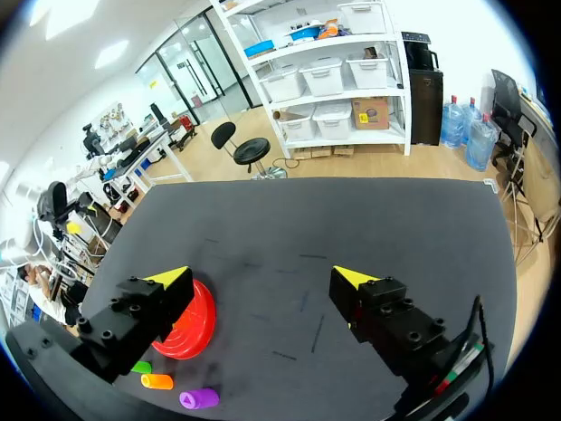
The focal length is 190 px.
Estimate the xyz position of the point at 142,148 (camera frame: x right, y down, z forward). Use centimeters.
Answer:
(-126.3, -57.0, 135.8)

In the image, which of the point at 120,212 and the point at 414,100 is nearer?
the point at 414,100

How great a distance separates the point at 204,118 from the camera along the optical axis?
3.699 metres

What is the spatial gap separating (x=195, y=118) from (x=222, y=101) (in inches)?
30.91

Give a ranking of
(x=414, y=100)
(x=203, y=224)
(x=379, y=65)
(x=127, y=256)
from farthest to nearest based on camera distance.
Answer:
(x=414, y=100), (x=379, y=65), (x=127, y=256), (x=203, y=224)

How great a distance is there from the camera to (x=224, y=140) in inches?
55.21

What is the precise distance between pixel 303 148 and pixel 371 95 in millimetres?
808

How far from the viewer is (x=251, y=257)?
0.336 meters

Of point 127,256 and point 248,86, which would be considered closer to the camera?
point 127,256

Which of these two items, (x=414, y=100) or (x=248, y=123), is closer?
(x=414, y=100)

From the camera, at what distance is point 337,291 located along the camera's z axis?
0.314 feet

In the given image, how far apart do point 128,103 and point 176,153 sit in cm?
199.4

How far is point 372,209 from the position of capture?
0.314 m

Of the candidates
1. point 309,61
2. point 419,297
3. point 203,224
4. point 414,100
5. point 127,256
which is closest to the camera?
point 419,297

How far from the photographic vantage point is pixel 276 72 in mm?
1211

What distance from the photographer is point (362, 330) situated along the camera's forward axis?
0.069 m

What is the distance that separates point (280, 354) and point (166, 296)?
21.9 cm

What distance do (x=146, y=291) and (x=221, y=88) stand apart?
412.0cm

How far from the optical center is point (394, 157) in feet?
4.413

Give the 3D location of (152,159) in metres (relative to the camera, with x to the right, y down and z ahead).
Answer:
(-2.775, -1.092, 3.389)

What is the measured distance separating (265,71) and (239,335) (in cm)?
210.2

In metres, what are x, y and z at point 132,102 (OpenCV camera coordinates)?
(-3.439, -2.524, 2.941)

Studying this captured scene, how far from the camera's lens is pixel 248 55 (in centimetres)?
108.8
